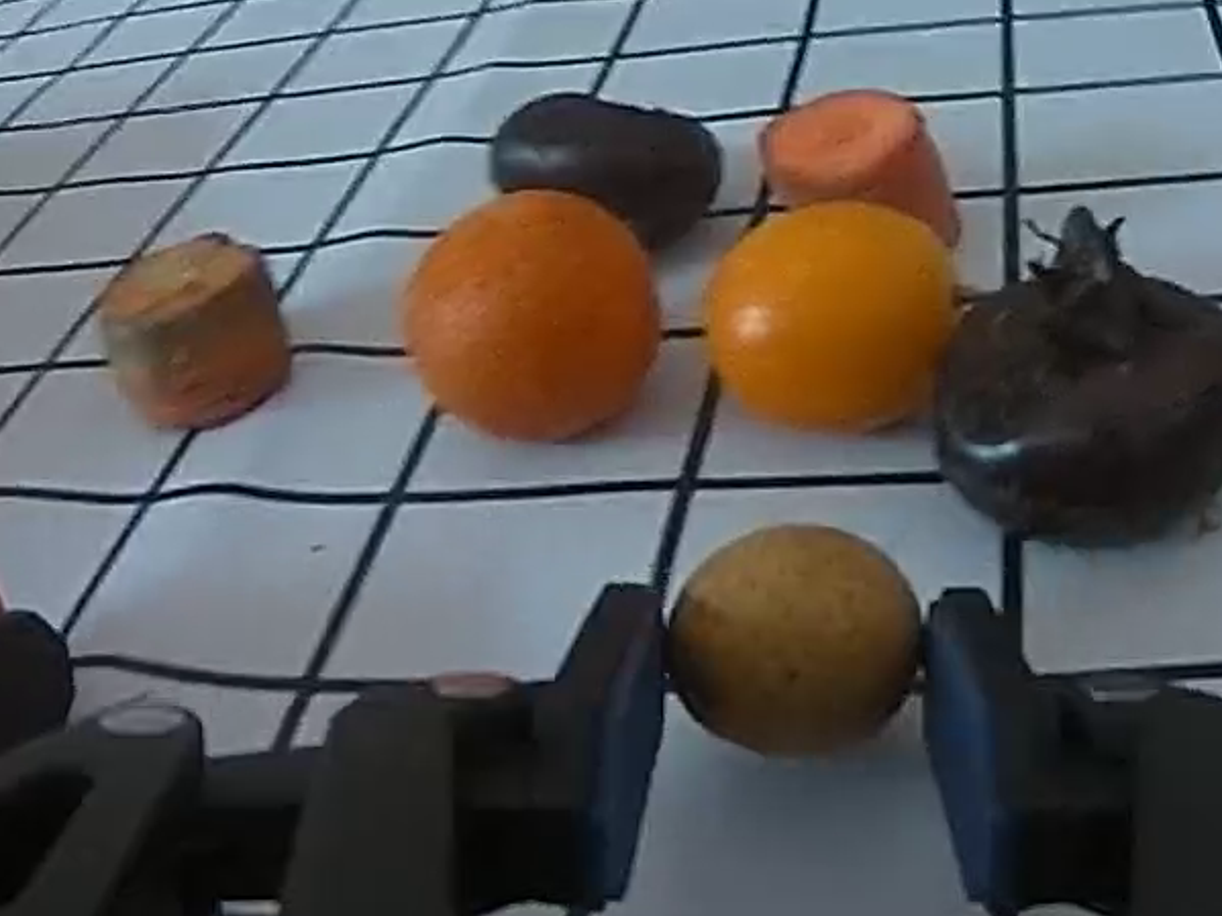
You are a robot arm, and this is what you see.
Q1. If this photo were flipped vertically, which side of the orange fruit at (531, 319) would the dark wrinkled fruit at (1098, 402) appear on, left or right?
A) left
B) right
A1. B

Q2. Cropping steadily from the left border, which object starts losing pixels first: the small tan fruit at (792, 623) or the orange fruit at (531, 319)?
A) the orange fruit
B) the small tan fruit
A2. A

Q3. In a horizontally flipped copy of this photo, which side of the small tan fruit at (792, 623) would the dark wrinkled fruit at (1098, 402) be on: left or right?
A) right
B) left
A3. B

